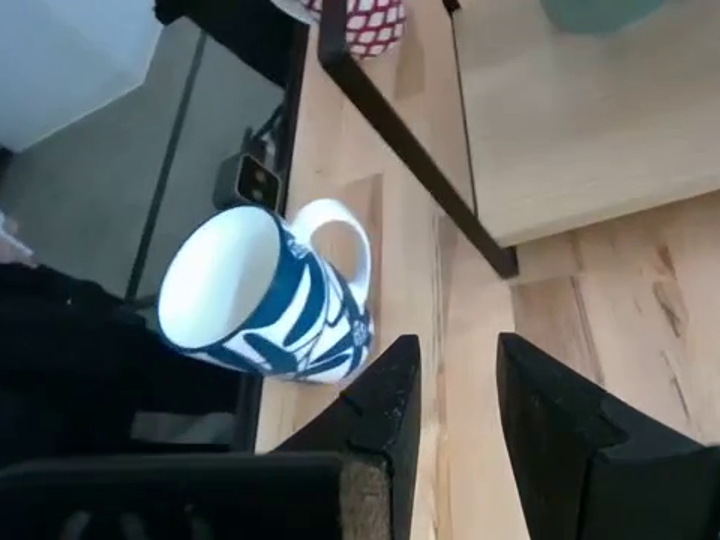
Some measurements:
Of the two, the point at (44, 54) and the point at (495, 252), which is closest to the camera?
point at (495, 252)

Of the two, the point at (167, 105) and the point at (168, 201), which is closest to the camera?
point at (168, 201)

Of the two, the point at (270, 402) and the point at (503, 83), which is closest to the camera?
point at (503, 83)

